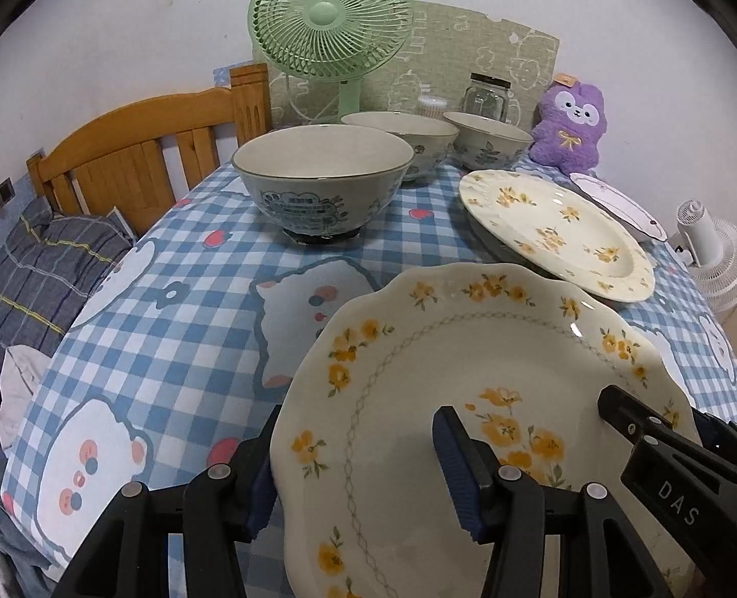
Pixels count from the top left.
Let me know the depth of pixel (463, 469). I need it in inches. Depth: 3.0 in.
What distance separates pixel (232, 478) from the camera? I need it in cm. Maybe 6.6 cm.
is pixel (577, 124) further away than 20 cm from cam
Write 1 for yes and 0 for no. 1
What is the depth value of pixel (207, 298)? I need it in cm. About 18.8 cm from the camera.
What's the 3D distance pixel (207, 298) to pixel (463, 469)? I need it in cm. Looks like 18.1 cm.
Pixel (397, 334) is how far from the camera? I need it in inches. Somewhere near 5.5 in.
